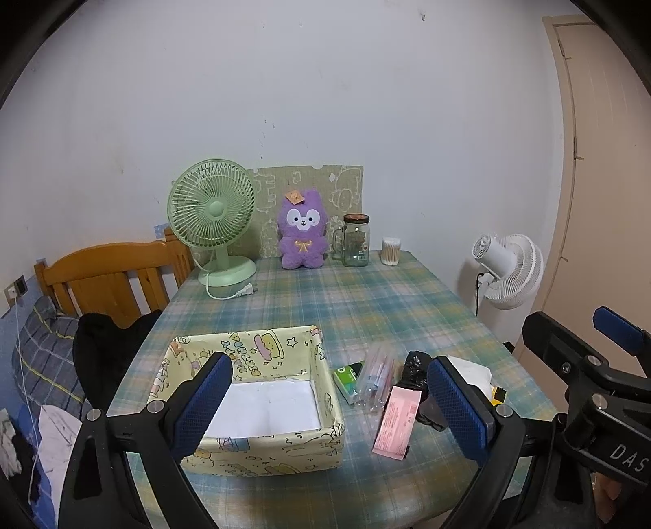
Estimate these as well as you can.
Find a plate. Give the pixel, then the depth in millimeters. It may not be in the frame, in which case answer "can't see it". can't see it
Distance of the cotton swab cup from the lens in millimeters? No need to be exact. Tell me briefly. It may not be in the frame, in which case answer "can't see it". About 711 mm from the camera.
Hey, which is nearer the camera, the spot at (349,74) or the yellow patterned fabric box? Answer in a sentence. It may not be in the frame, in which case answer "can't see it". It's the yellow patterned fabric box.
